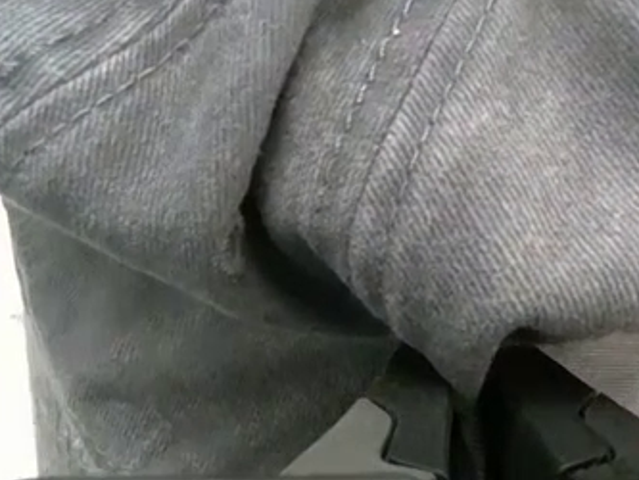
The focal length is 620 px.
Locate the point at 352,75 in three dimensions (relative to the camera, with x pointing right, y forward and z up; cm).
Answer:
(0.5, 8.3, 2.2)

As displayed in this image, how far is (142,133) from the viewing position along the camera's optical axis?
0.084 metres

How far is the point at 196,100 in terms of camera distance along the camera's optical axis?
0.084m

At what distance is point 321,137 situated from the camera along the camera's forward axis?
85 millimetres

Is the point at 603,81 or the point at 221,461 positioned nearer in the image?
the point at 603,81

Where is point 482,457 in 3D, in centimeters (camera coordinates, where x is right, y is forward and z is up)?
(2.4, 8.8, -3.2)

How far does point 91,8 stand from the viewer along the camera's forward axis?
83 millimetres

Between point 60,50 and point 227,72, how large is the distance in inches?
0.80

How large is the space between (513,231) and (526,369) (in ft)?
0.063

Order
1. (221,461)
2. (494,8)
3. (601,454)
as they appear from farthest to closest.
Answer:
1. (221,461)
2. (494,8)
3. (601,454)

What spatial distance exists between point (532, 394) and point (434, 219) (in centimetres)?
2.4

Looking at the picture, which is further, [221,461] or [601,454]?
[221,461]

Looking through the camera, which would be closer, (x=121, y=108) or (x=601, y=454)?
(x=601, y=454)

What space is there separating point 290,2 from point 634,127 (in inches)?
1.84

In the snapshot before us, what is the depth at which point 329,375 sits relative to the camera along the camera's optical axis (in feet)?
0.346

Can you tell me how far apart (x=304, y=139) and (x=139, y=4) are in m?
0.026

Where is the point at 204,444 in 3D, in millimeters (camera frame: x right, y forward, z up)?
(-19, 112, -35)

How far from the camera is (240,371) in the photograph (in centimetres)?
10.8

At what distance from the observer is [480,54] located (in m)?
0.079

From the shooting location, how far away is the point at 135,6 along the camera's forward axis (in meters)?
0.082

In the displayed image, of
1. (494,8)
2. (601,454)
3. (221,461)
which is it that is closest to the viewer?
(601,454)

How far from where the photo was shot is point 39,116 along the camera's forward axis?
83 millimetres
